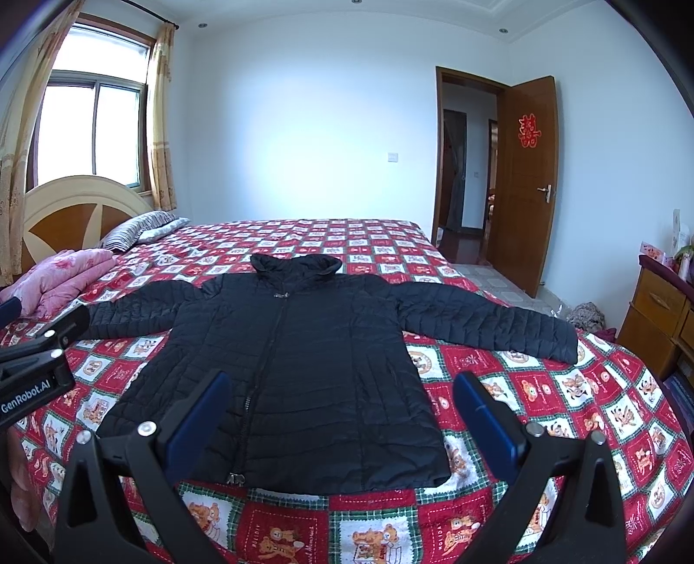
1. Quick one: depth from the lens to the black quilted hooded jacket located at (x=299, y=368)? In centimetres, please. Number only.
34.1
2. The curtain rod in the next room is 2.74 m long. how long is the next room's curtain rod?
2.74 m
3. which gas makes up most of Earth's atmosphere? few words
Nitrogen gas
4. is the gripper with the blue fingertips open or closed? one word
Open
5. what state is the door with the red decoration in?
The door is standing open.
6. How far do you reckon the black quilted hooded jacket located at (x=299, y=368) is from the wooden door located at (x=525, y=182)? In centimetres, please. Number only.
228.4
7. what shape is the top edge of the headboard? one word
Curved
